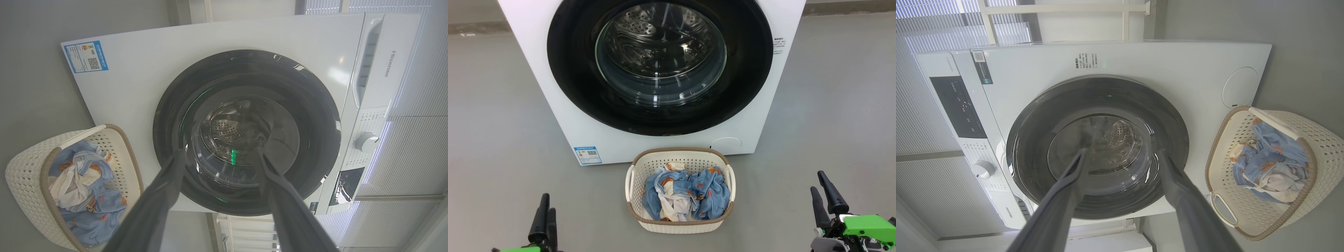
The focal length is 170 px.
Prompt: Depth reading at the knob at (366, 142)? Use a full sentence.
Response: From the viewpoint of this photo, the knob at (366, 142) is 0.412 metres away.

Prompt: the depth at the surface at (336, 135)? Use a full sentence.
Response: The distance from the camera to the surface at (336, 135) is 0.388 metres.

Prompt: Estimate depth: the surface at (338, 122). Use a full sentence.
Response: Relative to the camera, the surface at (338, 122) sits at a depth of 0.377 metres.

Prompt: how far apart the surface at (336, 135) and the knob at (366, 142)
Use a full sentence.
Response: Going straight from the surface at (336, 135) to the knob at (366, 142) covers 0.097 metres.

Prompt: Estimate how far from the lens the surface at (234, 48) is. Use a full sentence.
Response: The surface at (234, 48) has a depth from the camera of 0.358 metres.

